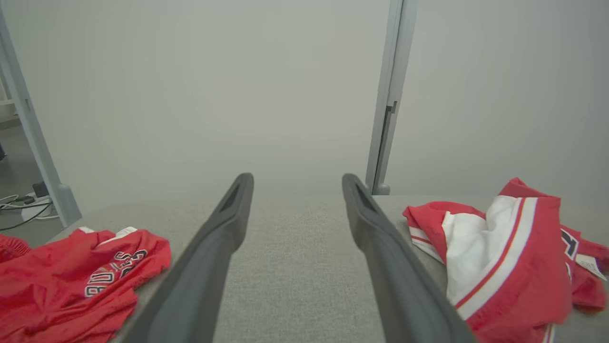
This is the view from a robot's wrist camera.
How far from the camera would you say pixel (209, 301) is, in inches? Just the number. 2.4
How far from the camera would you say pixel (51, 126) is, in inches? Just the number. 24.5
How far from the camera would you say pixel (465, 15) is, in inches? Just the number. 22.1
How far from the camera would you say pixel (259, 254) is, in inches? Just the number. 11.4
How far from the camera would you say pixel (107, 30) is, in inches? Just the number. 21.3
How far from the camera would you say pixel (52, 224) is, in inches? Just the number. 34.5
